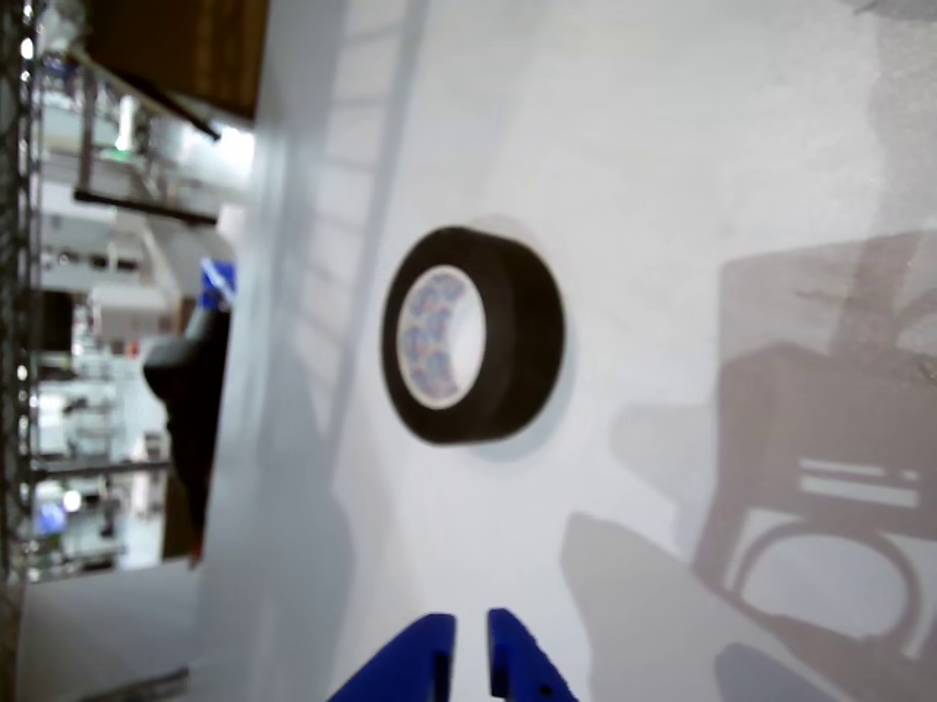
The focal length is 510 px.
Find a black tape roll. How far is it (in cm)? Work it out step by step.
Position in the image: (495, 405)
Endpoints: (473, 231), (473, 440)
Size in the image = 440 - 231 = 209 px
Actual size ~ 6.0 cm
Distance = focal length * actual size / size in the image = 510 * 6.0 / 209 = 14.6 cm
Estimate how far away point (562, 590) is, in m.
0.14
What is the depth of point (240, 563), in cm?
40.7
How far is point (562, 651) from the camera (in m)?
0.14
